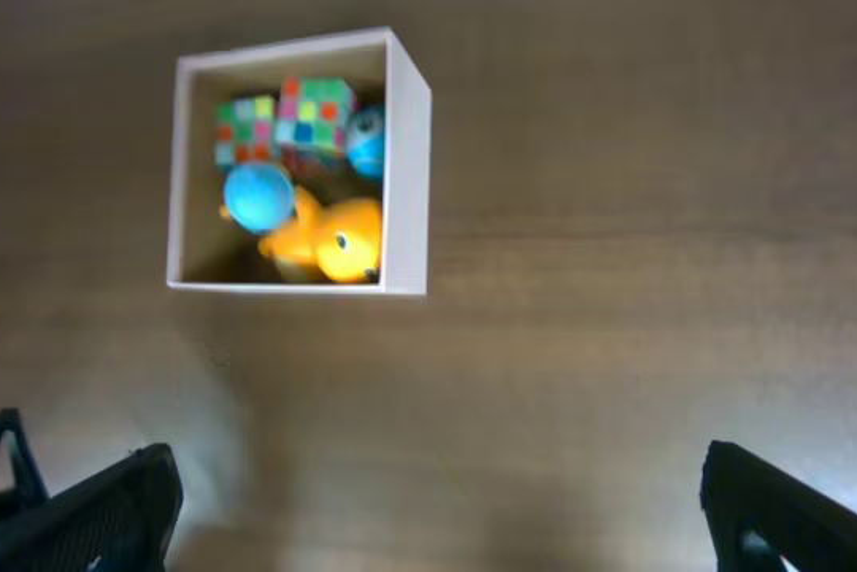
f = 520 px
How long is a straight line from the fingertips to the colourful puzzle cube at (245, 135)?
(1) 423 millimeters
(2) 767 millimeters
1
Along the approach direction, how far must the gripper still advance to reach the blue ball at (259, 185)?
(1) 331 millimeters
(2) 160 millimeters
1
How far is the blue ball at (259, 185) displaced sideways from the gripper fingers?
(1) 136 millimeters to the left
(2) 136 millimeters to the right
1
